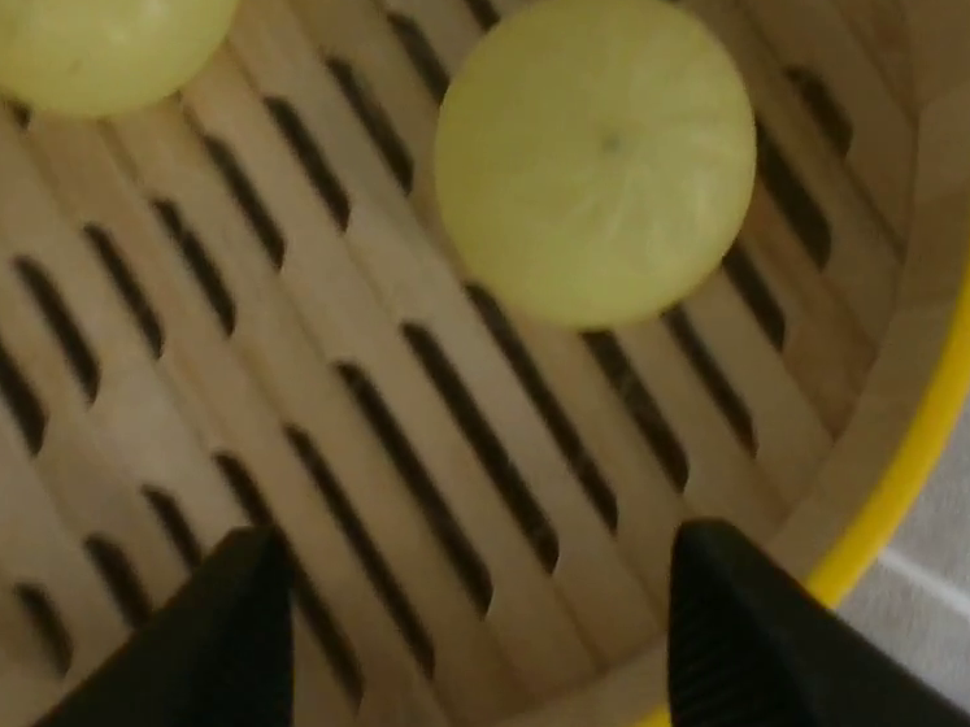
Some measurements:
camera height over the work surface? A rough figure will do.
~25 centimeters
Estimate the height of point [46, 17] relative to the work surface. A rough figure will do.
~6 centimeters
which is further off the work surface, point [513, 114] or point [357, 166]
point [513, 114]
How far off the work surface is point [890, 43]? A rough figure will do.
~4 centimeters
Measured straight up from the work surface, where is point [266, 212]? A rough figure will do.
~3 centimeters
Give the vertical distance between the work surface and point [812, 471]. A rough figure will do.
~4 centimeters
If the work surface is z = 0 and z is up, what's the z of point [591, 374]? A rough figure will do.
~3 centimeters
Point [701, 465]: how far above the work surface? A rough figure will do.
~3 centimeters
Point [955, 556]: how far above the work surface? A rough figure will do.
~0 centimeters
